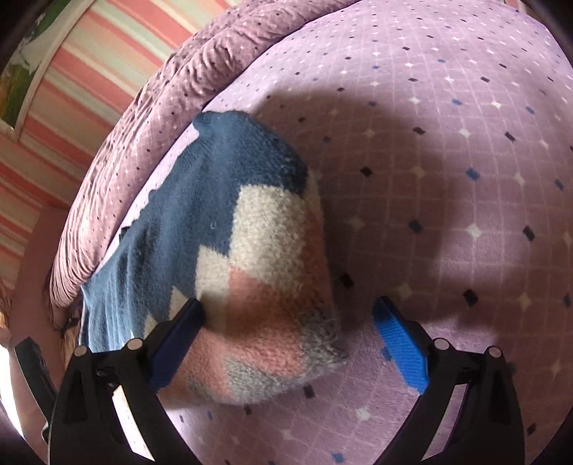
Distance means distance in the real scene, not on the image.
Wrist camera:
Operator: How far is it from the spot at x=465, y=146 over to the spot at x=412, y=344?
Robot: ~4.9 inches
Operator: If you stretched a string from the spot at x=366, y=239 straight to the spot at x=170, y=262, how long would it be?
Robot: ~5.4 inches
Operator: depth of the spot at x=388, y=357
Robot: ~3.6 inches
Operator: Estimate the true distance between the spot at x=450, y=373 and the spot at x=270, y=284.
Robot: ~2.9 inches
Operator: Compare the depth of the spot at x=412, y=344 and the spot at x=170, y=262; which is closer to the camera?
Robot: the spot at x=412, y=344
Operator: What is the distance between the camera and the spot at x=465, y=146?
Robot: ~3.9 inches
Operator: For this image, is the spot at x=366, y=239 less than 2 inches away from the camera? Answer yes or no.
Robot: no
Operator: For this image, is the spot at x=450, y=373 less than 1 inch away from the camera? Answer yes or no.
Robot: no
